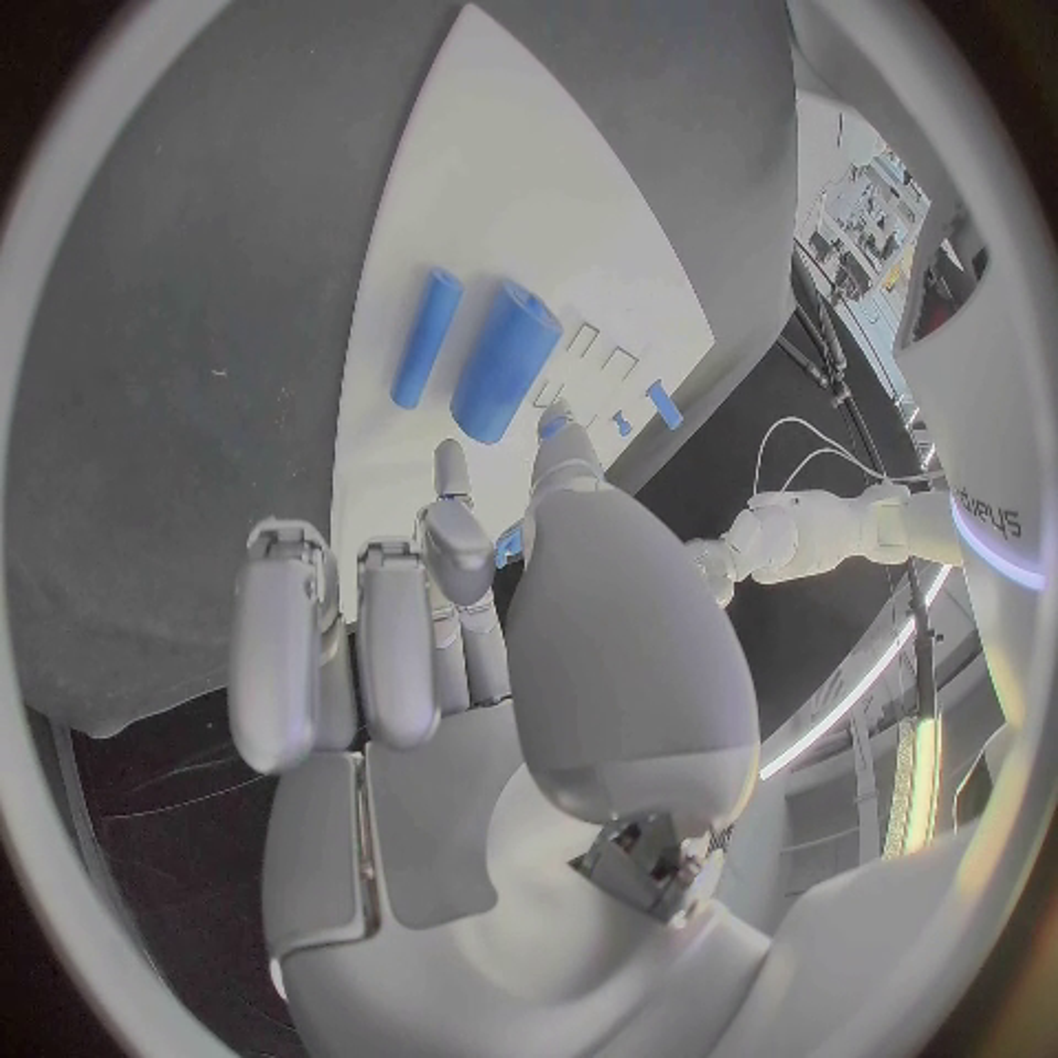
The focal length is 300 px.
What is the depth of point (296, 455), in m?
0.121
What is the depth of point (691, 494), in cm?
67.1
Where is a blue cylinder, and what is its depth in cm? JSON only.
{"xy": [519, 331], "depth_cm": 11.4}
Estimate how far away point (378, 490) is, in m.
0.171
